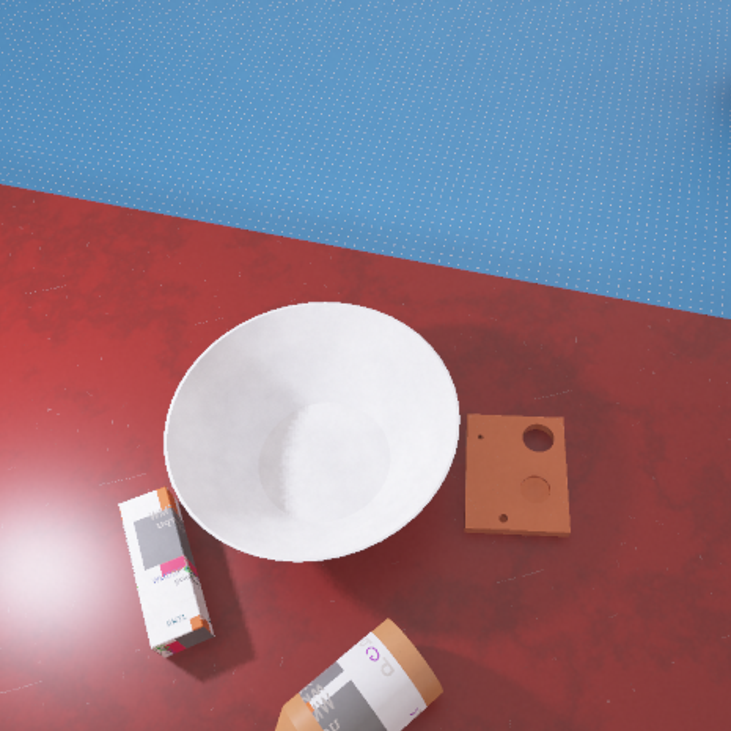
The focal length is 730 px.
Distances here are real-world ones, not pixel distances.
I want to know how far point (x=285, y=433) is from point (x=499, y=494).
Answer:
7.7 in
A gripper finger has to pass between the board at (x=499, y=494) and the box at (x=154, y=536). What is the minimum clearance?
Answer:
8.2 in
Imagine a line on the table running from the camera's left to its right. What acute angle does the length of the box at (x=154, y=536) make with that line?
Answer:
69 degrees
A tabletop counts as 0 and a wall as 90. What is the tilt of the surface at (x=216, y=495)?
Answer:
53 degrees
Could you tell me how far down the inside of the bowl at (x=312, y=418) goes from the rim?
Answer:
2.9 in
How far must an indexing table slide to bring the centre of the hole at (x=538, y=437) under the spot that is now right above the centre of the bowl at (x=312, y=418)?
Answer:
7.3 in
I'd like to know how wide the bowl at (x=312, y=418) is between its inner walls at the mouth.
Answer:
8.8 in
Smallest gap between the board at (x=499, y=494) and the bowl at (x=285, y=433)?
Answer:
1.8 in
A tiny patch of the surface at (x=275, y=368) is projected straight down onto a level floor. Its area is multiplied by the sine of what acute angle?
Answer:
37 degrees
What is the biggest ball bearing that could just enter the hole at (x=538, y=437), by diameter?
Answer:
1.1 in
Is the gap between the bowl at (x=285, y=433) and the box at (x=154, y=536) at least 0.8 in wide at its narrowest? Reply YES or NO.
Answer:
YES
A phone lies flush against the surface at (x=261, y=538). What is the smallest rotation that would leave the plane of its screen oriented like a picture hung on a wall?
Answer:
37 degrees
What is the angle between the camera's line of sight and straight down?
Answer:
34 degrees
